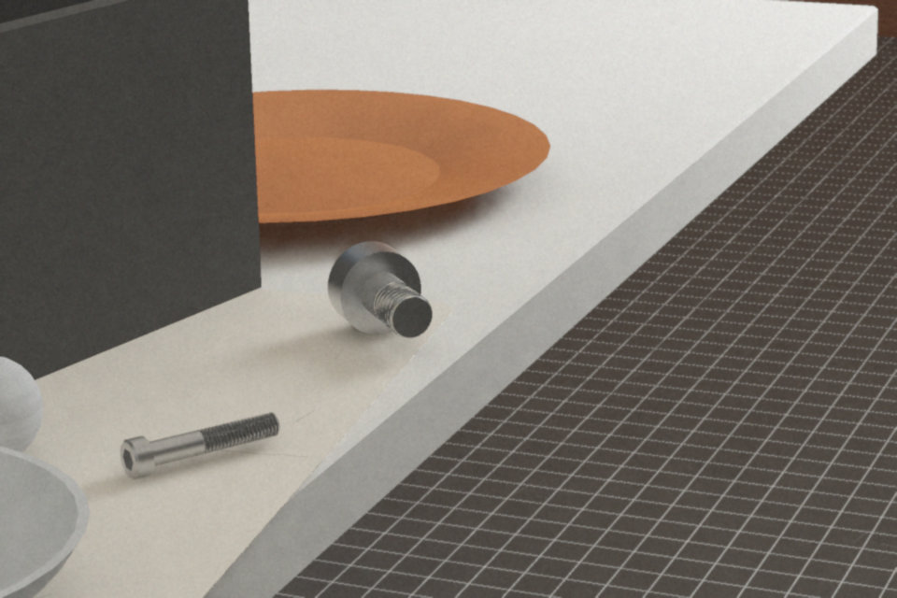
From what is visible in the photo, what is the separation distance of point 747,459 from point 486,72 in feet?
3.951

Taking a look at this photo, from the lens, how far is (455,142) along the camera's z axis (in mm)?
1094

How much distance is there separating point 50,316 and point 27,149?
0.059m

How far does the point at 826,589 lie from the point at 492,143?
3.702 ft

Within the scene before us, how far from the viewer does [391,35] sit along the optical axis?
1.353 metres

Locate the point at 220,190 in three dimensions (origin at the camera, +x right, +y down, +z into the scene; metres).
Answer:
(-0.083, -0.040, 0.898)

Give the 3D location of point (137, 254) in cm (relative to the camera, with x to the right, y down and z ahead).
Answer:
(-10.9, -1.6, 86.7)

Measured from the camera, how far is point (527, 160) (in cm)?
104.1

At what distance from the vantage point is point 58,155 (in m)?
0.826

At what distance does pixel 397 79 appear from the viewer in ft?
4.107

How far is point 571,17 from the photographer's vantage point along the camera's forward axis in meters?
1.391

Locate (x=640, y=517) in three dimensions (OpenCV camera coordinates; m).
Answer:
(0.177, 0.201, 2.276)

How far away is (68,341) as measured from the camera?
84.5 cm

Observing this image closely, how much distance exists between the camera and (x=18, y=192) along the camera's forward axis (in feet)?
2.669

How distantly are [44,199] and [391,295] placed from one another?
121 mm

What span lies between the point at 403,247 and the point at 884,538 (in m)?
1.330

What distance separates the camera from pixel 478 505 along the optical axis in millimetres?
2308

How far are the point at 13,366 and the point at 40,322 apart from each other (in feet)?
0.256
